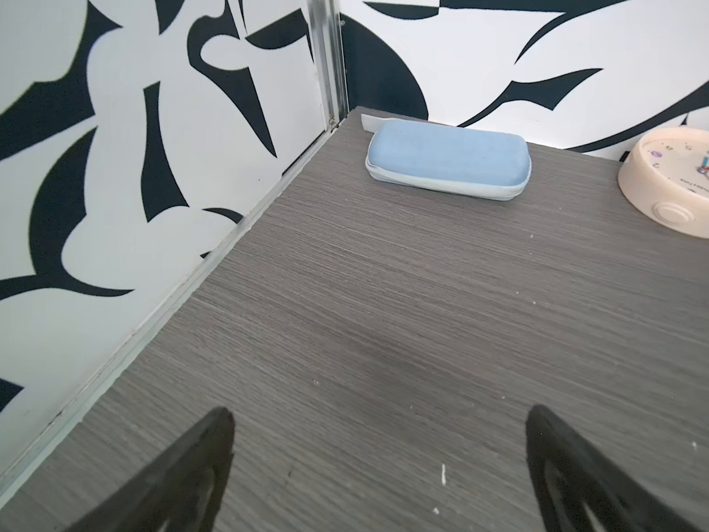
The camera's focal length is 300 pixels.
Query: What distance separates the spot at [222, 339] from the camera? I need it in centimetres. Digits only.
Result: 25.1
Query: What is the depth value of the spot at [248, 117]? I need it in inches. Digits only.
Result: 14.8
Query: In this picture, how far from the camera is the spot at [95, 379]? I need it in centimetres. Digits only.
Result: 30.2
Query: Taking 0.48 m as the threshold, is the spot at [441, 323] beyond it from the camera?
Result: No
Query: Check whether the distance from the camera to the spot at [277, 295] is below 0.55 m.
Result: Yes
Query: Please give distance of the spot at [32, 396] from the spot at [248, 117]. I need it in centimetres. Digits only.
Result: 32.3
